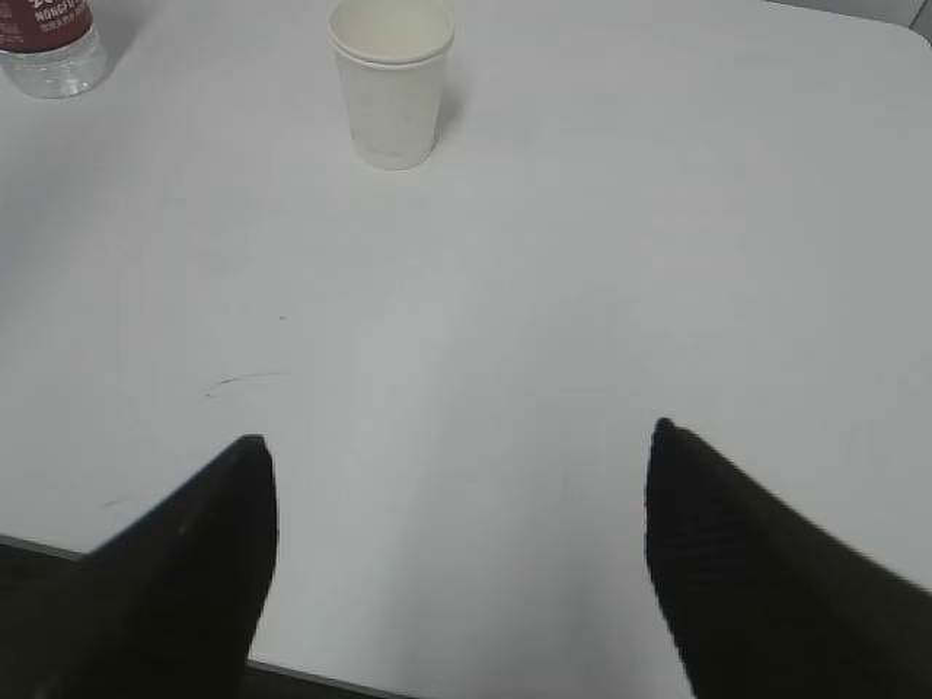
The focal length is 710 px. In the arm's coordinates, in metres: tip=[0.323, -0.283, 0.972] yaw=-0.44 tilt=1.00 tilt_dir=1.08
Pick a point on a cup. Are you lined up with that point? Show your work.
Cup: at (389, 42)
Spot straight below the gripper: (415, 659)
Error right in the picture ≈ -0.024 m
Error up in the picture ≈ 0.350 m
Picture right, in the arm's axes = (cos(yaw), sin(yaw)) = (cos(-0.44), sin(-0.44)) = (0.905, -0.426)
Picture up, in the arm's axes = (-sin(yaw), cos(yaw)) = (0.426, 0.905)
Move = error right · picture right + error up · picture up = -0.024 · (0.905, -0.426) + 0.350 · (0.426, 0.905) = (0.127, 0.327) m
Target = tip + move = (0.323, -0.283) + (0.127, 0.327) = (0.450, 0.044) m
Distance to move = √(0.127² + 0.327²) = 0.351 m
Lined up (within 0.02 m)? 0.351 ≥ 0.02, so no
